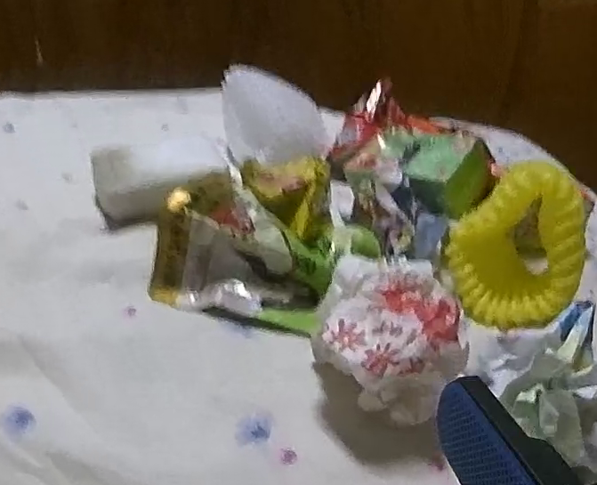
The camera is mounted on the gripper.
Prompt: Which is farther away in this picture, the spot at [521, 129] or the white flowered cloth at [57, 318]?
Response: The spot at [521, 129].

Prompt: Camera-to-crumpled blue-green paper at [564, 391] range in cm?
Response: 19.5cm.

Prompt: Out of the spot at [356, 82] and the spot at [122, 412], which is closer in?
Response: The spot at [122, 412].

